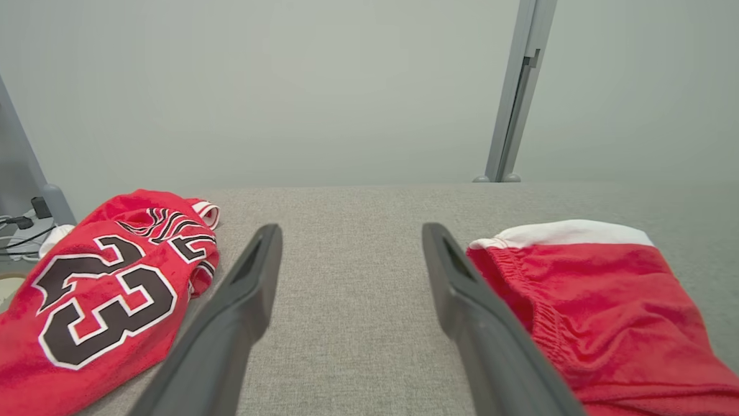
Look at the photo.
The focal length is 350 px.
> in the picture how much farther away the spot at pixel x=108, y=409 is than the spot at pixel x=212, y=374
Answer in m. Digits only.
0.145
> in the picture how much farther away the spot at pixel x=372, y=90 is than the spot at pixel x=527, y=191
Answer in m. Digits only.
0.225
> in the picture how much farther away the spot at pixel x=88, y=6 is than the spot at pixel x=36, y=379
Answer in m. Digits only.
0.373
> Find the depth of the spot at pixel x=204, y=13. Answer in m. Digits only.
0.594
